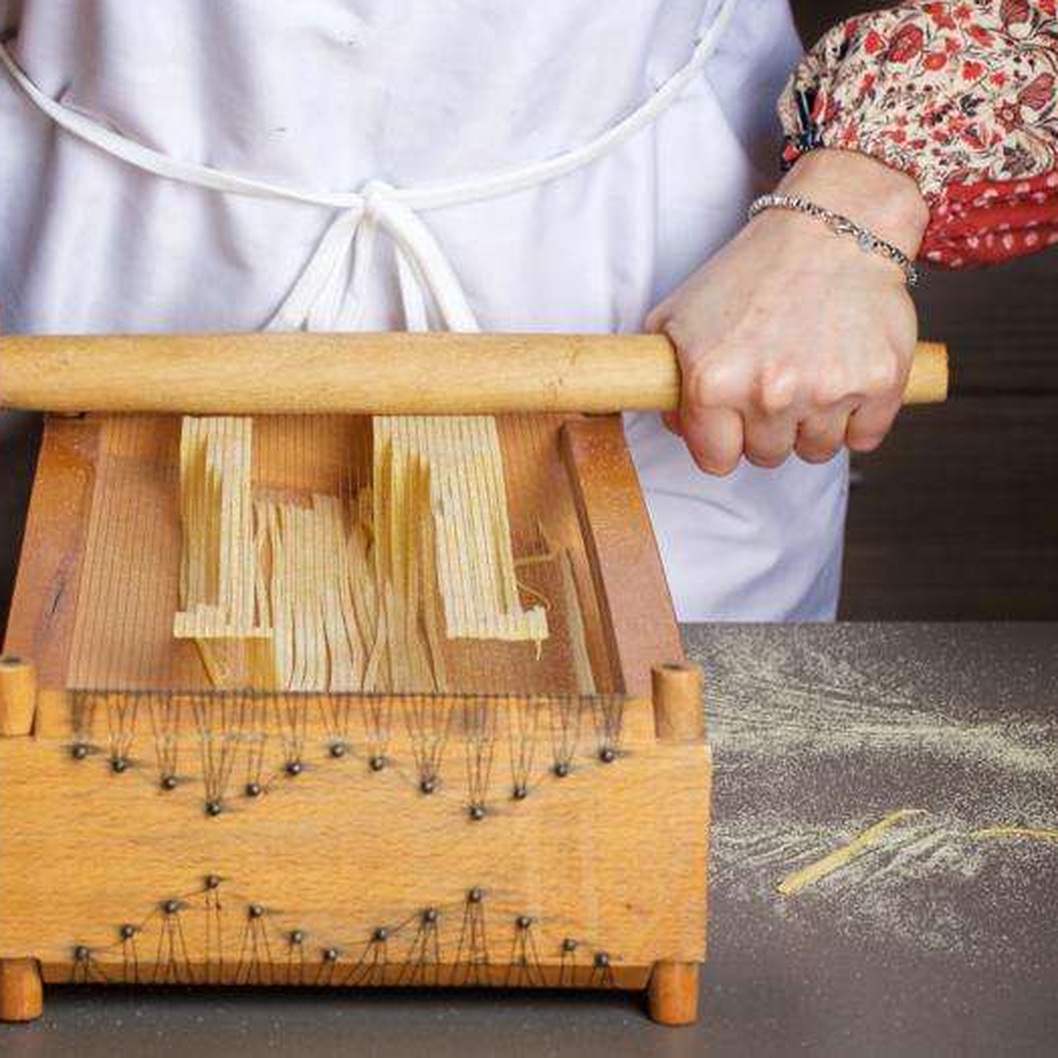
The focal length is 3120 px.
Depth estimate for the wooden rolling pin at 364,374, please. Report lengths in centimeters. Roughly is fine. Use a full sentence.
The wooden rolling pin at 364,374 is at a depth of 105 cm.
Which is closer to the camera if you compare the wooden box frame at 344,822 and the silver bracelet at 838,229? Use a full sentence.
Comparing how far the wooden box frame at 344,822 and the silver bracelet at 838,229 are from the camera, the nearer is the wooden box frame.
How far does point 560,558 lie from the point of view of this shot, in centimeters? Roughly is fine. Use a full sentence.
The range from the camera to point 560,558 is 106 cm.
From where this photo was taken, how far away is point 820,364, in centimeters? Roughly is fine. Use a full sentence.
The z-distance from the camera to point 820,364 is 109 cm.
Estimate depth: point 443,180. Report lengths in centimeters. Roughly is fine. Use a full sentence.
Along the camera's viewing axis, point 443,180 is 120 cm out.
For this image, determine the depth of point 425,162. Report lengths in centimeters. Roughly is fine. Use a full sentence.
The camera sees point 425,162 at a depth of 119 cm.
